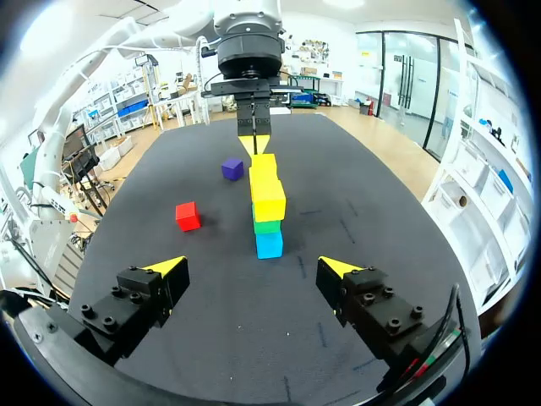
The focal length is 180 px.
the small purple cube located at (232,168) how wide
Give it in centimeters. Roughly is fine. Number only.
4
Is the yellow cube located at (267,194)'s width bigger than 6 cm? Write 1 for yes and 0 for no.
0
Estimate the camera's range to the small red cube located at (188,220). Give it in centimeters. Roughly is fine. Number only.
24
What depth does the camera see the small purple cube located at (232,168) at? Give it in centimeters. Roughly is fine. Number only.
32
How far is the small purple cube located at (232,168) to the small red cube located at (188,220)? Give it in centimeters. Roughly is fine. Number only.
13
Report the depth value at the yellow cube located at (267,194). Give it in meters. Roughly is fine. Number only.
0.17
